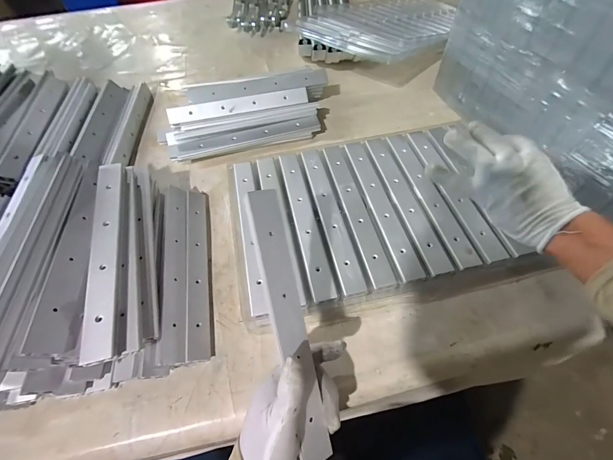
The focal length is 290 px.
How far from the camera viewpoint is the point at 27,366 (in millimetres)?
260

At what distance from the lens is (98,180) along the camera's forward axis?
37.6 cm

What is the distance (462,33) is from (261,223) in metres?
0.515

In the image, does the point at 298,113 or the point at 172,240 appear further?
the point at 298,113

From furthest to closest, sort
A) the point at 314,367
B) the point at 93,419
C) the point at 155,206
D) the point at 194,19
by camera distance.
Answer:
the point at 194,19 → the point at 155,206 → the point at 93,419 → the point at 314,367

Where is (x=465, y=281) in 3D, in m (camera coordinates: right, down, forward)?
(0.212, 0.069, 0.384)

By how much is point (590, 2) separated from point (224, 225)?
1.801ft

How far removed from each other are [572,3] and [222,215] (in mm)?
546

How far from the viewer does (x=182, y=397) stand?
1.080ft

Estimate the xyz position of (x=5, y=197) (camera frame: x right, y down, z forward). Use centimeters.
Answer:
(-39.8, -4.3, 37.9)

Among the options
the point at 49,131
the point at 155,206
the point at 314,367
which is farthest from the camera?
the point at 49,131

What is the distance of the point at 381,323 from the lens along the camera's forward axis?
1.209 ft

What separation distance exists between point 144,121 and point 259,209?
0.449 meters

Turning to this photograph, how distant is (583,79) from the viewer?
366 mm

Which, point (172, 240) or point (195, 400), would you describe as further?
point (172, 240)

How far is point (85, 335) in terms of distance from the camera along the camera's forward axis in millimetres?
282

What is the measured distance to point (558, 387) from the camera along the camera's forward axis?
0.910m

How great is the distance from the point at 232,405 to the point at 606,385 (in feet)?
4.026

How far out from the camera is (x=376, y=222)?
0.413 meters

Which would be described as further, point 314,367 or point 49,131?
point 49,131

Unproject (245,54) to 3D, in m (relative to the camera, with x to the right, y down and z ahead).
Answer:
(-0.150, -0.428, 0.702)

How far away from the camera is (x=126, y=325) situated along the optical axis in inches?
11.80

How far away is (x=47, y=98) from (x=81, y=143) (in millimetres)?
113
